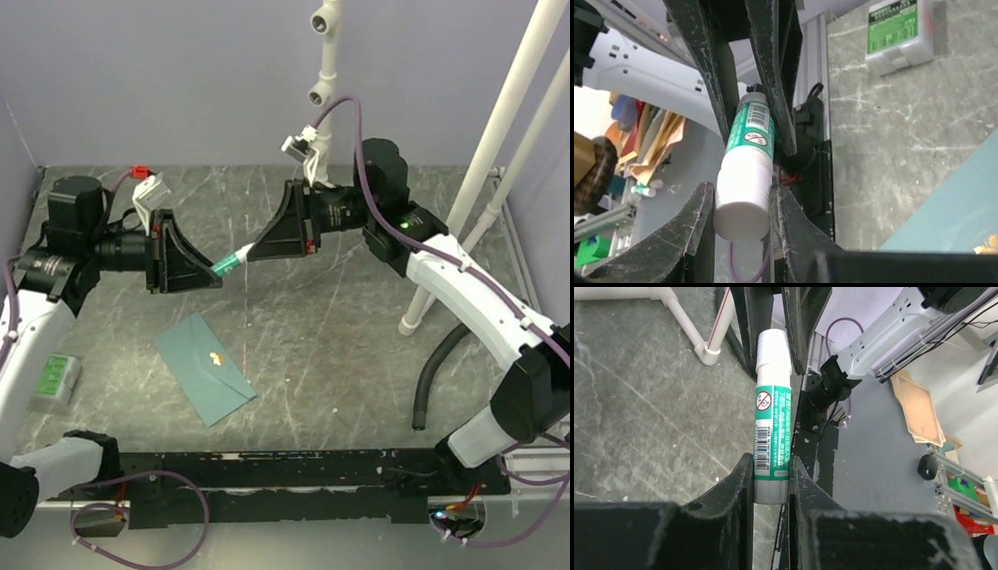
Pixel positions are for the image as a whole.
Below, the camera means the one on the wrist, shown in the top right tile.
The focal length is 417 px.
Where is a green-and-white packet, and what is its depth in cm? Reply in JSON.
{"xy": [900, 30], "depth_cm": 56.6}
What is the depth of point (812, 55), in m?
0.743
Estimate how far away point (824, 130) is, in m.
0.640
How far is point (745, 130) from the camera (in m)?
0.168
